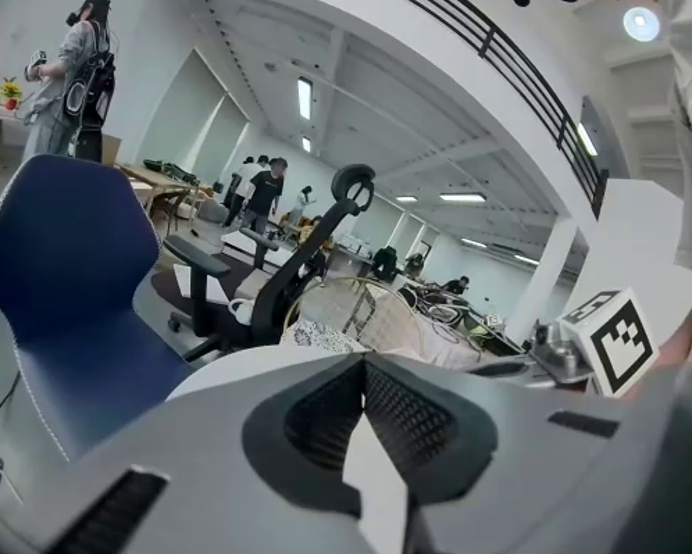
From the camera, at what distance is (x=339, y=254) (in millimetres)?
3987

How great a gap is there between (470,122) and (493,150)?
1.386 feet

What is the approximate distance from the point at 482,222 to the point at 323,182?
4.020 metres

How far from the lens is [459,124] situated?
1.883 m

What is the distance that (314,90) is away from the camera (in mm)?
2460

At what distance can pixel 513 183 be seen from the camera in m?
2.380

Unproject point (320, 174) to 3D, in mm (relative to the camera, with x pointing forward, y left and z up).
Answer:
(4892, 681, 2580)

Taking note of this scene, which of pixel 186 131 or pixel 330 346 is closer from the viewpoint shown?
pixel 330 346

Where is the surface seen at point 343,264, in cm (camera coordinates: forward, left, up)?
(405.4, 4.3, 24.0)

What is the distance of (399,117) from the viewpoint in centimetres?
234.9

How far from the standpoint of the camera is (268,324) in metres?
0.732

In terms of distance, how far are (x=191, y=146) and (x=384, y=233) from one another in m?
4.407

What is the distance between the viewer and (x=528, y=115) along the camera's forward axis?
1238 millimetres

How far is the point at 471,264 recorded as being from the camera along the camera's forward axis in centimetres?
496.8

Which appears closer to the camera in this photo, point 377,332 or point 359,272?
point 377,332

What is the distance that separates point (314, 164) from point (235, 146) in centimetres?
215.0

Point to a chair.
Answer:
(57, 300)
